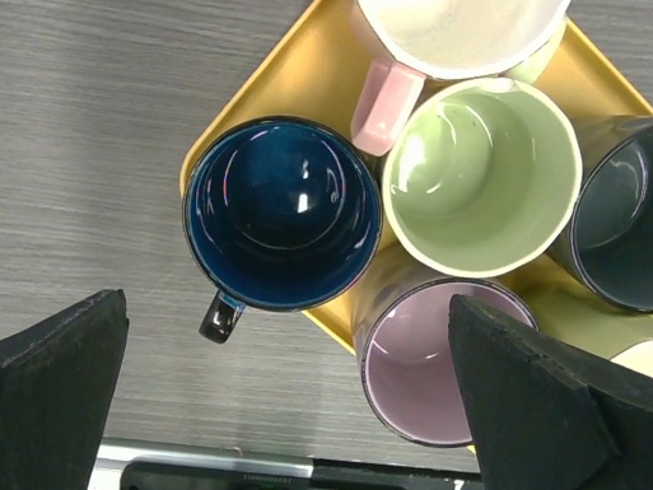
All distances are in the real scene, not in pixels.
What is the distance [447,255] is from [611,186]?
0.423 feet

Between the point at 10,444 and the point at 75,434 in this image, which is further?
the point at 75,434

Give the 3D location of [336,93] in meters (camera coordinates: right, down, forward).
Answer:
(0.005, -0.087, 0.315)

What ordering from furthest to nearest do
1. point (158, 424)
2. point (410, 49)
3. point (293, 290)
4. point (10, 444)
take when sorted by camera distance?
point (158, 424) > point (410, 49) > point (293, 290) > point (10, 444)

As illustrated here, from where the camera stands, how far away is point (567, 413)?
88 millimetres

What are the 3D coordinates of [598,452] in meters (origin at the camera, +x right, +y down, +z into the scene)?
(0.038, 0.029, 0.079)

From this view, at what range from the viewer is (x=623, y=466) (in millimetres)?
73

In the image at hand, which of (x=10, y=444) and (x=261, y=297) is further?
(x=261, y=297)

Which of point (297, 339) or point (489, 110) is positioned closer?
point (489, 110)

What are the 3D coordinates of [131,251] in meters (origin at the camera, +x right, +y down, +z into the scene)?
(-0.121, 0.004, 0.334)

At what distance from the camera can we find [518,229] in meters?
0.27

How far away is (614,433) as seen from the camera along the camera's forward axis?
75mm

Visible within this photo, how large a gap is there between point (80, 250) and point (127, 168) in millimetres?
61

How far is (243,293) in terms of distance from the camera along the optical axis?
255mm

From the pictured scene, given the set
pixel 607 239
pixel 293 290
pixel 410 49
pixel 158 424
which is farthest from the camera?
pixel 158 424

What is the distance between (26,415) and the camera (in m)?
0.09

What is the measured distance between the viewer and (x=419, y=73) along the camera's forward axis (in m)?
0.21

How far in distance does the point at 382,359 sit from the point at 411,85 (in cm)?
17.2

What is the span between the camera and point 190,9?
0.981 feet

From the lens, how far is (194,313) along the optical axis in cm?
34.7

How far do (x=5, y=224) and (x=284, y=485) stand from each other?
250mm

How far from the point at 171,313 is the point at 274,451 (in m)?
0.12

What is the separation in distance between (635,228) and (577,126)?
0.254ft
